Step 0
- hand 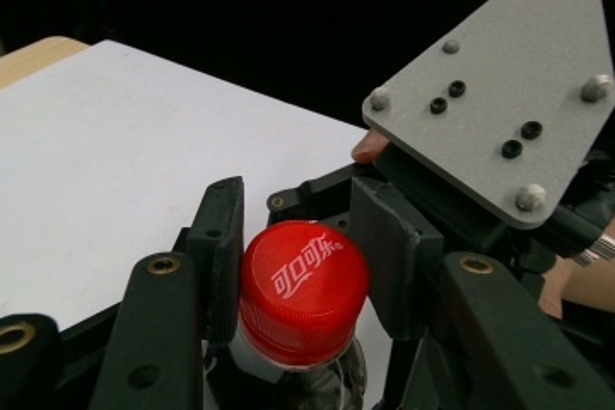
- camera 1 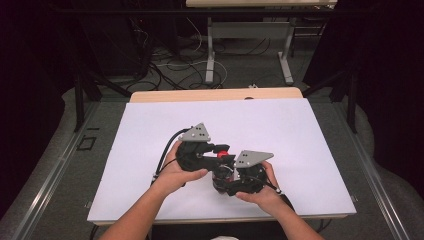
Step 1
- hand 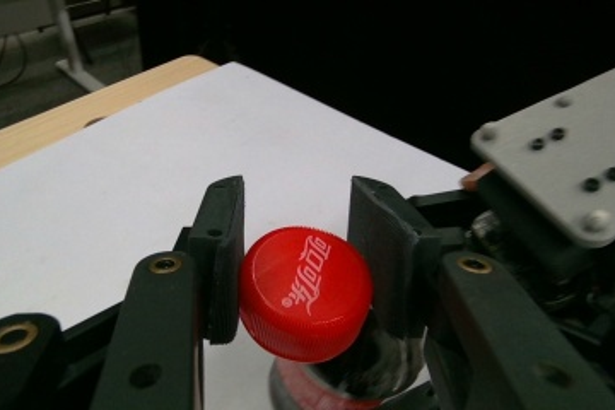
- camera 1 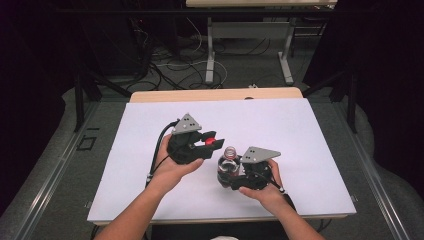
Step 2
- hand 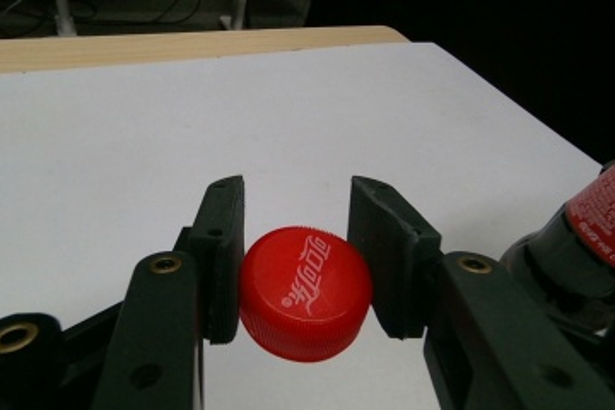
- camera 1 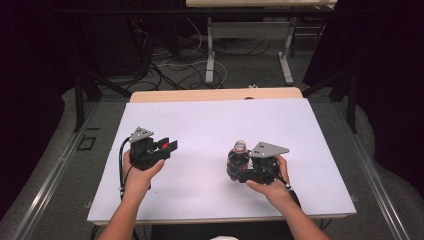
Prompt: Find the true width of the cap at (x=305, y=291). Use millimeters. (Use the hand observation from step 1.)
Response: about 29mm

